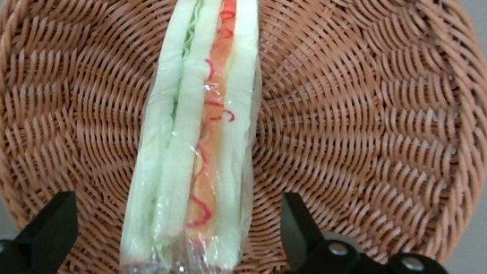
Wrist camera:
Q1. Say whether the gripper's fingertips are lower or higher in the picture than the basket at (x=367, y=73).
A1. lower

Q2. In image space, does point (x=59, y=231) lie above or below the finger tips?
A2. below

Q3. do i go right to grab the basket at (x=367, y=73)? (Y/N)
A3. Y

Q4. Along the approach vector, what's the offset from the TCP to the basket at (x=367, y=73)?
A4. 6.6 centimeters

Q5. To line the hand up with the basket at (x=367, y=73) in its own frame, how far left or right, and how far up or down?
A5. right 11.5 centimeters; up 5.0 centimeters

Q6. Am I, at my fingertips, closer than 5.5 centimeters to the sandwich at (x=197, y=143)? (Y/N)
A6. Y

